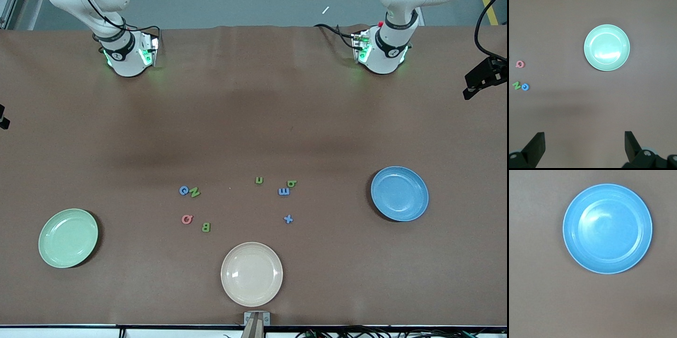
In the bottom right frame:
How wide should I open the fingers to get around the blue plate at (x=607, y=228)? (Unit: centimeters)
20.1 cm
